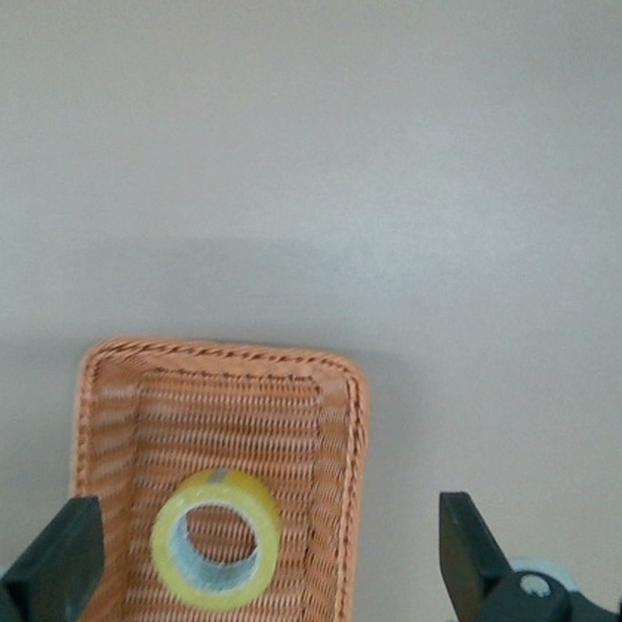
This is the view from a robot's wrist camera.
camera frame: the location of the tape at (211, 585) relative to the basket at (168, 410), as left/right, up/down, forward/back distances?
[1] right: 4.5cm / up: 14.9cm / back: 3.1cm
[2] right: 4.5cm / down: 14.9cm / back: 3.1cm
[3] left: 4.5cm / down: 14.9cm / back: 3.1cm
[4] left: 4.5cm / up: 14.9cm / back: 3.1cm
[2]
Would you say the tape is narrower than 20cm?
[1] Yes
[2] No
[1]
